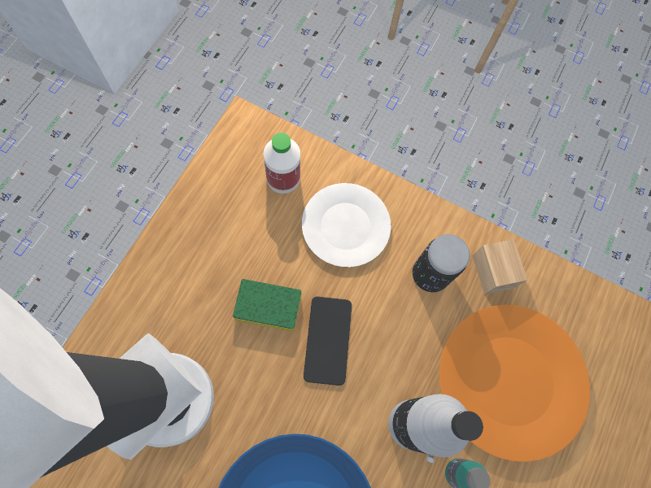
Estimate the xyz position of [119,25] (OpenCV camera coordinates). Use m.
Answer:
(-0.728, -0.771, 1.915)

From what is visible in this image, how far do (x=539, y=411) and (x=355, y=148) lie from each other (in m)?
1.369

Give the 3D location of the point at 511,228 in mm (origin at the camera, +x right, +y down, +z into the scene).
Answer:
(684, -58, 1996)

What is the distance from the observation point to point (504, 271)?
889 mm

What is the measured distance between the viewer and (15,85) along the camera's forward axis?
6.813ft

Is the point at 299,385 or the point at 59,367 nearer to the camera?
the point at 59,367

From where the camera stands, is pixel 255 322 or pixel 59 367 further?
pixel 255 322

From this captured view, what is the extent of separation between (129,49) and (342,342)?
1.641 m

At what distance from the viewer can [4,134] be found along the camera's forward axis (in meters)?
2.011

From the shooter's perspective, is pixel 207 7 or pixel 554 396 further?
pixel 207 7

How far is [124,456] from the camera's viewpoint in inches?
25.61

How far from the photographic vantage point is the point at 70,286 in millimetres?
1847

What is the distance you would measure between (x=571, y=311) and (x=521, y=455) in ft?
0.853

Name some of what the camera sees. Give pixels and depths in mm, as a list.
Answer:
- block (499,267): 891 mm
- bottle (282,163): 878 mm
- plate (346,224): 959 mm

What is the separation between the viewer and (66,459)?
1.104ft

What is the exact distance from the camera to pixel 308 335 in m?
0.892

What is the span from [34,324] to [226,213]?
2.268 feet

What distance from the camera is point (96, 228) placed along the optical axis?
1.915 metres
